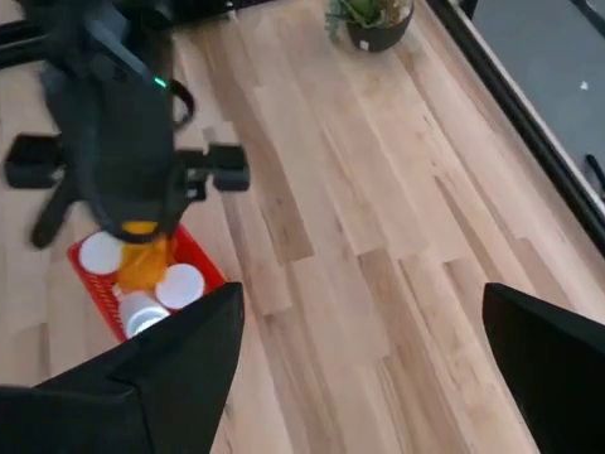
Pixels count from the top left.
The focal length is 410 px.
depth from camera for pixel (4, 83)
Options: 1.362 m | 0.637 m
0.637 m
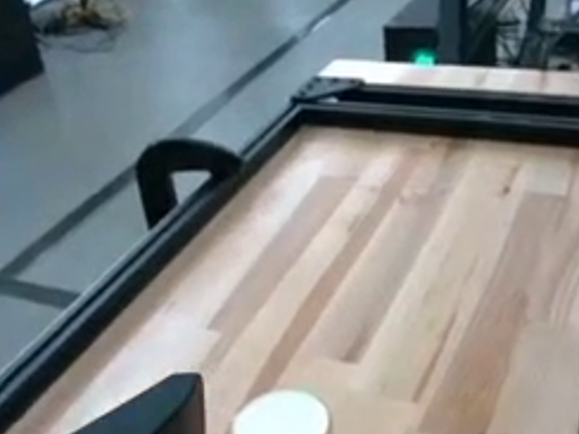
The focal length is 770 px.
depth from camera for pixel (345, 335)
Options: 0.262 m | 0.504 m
0.504 m
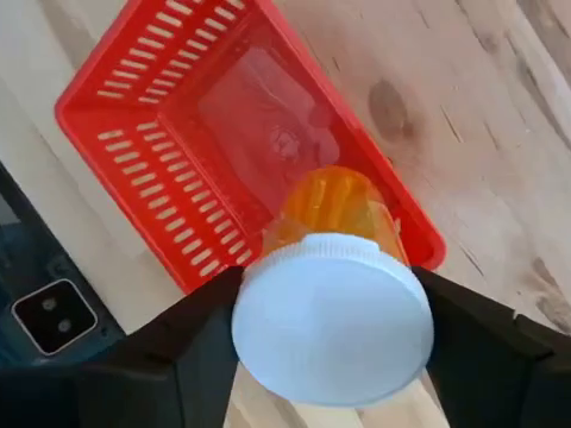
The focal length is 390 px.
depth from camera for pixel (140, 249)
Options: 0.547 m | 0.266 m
0.266 m
